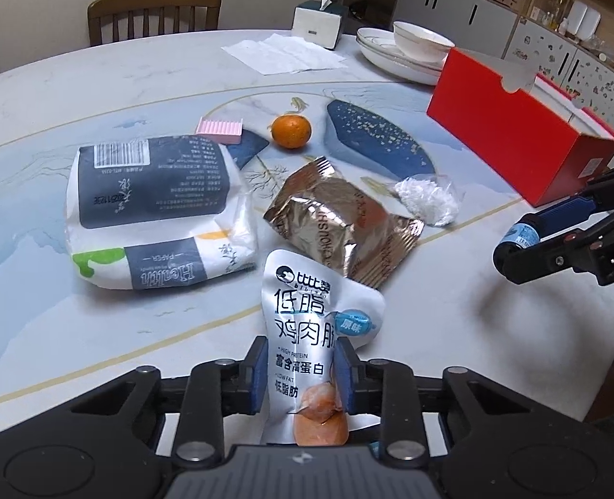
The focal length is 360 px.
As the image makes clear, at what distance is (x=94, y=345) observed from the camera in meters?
0.171

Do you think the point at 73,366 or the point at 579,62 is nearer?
the point at 73,366

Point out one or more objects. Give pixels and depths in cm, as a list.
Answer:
- silver chicken-sausage pouch [310, 323]: 15.1 cm
- pink block [219, 129]: 33.3 cm
- tissue box [316, 23]: 56.7 cm
- tissue pack [151, 207]: 19.3 cm
- open red box [520, 131]: 34.9 cm
- gold foil packet [344, 223]: 21.7 cm

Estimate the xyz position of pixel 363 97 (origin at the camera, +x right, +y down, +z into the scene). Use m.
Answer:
(0.079, -0.211, 0.463)

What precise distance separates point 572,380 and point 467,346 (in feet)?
0.346

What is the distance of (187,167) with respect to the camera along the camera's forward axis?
0.661ft

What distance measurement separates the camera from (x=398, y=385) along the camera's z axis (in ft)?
0.291

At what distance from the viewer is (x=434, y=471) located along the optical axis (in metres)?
0.053

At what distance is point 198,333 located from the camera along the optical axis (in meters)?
0.191

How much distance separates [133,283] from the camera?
183mm

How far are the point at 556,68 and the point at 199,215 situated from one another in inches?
86.18

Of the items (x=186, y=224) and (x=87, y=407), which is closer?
(x=87, y=407)

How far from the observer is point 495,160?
15.48 inches

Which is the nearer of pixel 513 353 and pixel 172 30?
pixel 513 353

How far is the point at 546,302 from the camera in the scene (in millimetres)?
259

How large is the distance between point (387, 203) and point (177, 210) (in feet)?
0.581

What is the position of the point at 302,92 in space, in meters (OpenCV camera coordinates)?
(-0.005, -0.203, 0.434)

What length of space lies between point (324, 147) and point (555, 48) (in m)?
2.046
